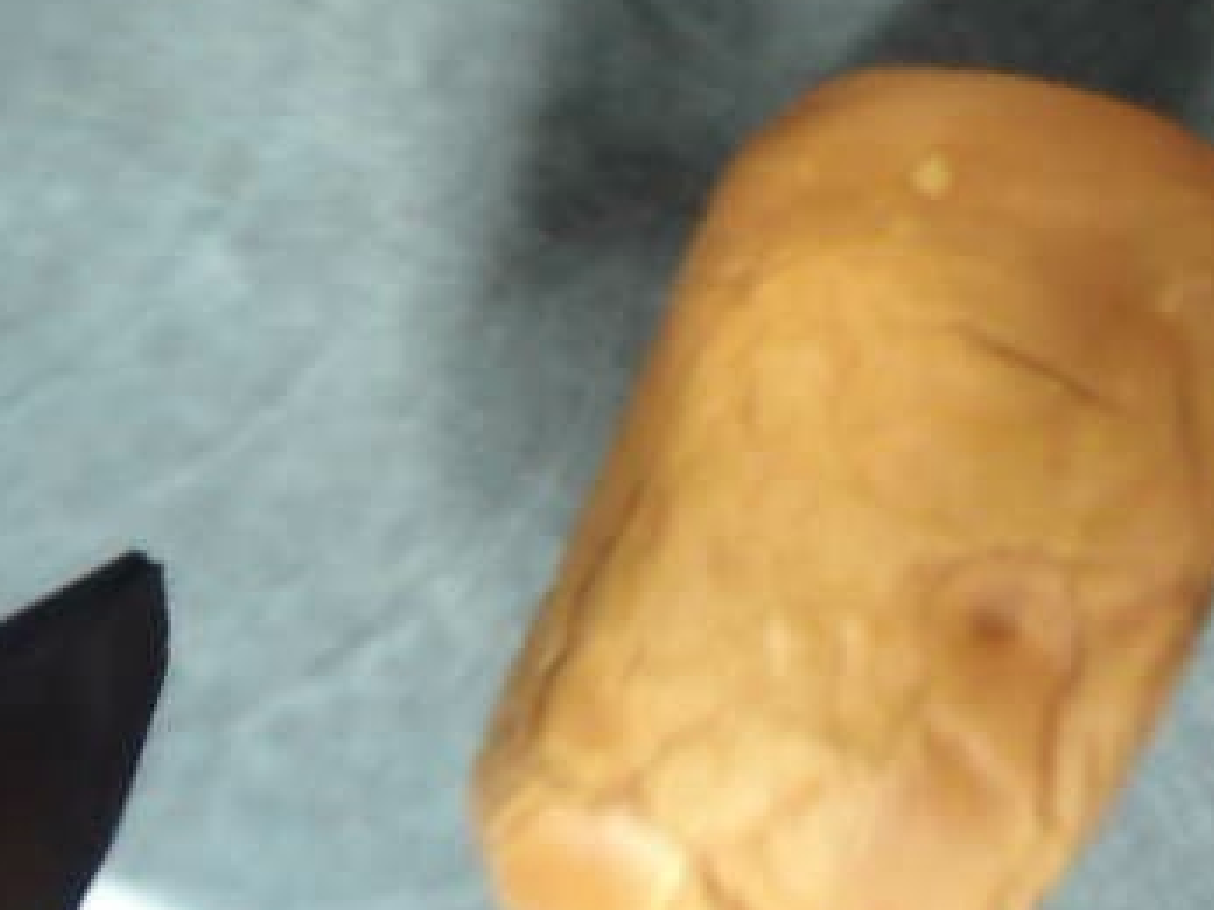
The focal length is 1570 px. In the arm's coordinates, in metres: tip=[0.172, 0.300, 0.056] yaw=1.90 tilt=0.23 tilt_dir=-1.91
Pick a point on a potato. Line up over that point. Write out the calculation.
Potato: at (914, 575)
Spot straight below the gripper: (747, 601)
Error right in the image ≈ 0.014 m
Error up in the image ≈ 0.009 m
Image right, in the arm's axes = (cos(yaw), sin(yaw)) = (cos(1.90), sin(1.90)) = (-0.323, 0.946)
Image up, in the arm's axes = (-sin(yaw), cos(yaw)) = (-0.946, -0.323)
Move = error right × image right + error up × image up = 0.014 × (-0.323, 0.946) + 0.009 × (-0.946, -0.323) = (-0.013, 0.010) m
Goal = tip + move = (0.172, 0.300) + (-0.013, 0.010) = (0.159, 0.310) m
Distance to move = √((-0.013)² + 0.010²) = 0.016 m
Lined up already (within 0.02 m)? 0.016 < 0.02, so yes
